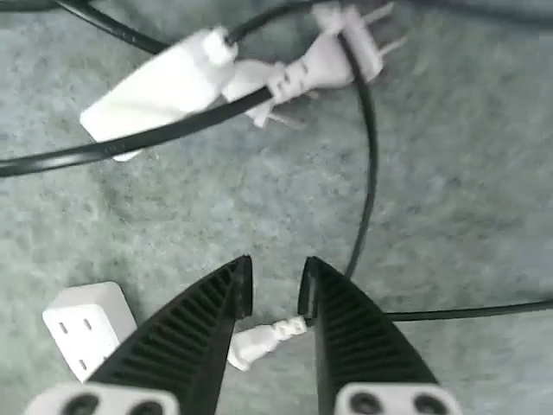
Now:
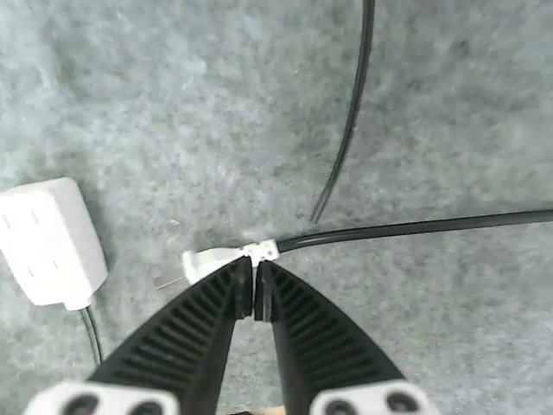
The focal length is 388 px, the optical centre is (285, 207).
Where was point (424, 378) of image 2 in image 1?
out of view
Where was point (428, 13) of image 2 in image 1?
[426, 153]
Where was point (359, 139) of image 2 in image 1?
[366, 250]
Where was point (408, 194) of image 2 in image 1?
[410, 293]
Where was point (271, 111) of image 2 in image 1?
[289, 229]
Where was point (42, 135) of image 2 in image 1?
[89, 248]
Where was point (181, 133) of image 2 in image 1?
[210, 246]
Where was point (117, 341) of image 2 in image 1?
hidden
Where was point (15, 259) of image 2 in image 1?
[69, 356]
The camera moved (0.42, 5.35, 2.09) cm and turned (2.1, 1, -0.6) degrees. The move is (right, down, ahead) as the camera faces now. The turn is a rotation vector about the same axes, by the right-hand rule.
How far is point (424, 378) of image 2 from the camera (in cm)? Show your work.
In image 1: out of view, so can't triangulate
Depth ~ 19.7 cm
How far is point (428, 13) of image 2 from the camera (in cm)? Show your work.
In image 1: (426, 153)
Lens distortion: small
Without the rotation = (426, 153) rotated by (-2.1, -1, 0.6) degrees = (418, 169)
Disparity in y = 169 - 13 = 156 px
Pixels from centre = 169 - 207 = -38 px
Depth = (focal length * move down - pixels from centre * move ahead) / disparity = (388 * 5.35 - (-38) * 2.09) / 156 = (2075.8 - (-79.42)) / 156 = 2155.22 / 156 = 13.8 cm
